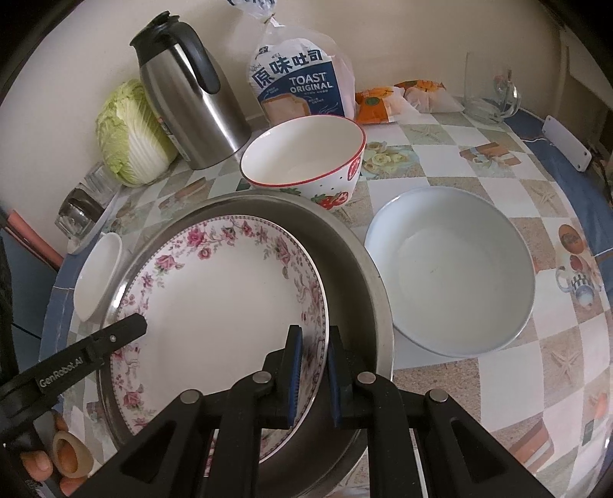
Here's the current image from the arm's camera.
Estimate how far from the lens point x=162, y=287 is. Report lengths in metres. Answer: About 0.179 m
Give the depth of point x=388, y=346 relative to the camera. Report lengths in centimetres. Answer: About 9.9 cm
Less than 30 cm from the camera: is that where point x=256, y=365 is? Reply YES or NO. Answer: YES
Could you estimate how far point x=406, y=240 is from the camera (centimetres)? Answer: About 15.6 cm
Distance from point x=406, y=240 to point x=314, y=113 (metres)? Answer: About 0.236 m
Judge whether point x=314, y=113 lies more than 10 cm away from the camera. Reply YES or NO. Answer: YES
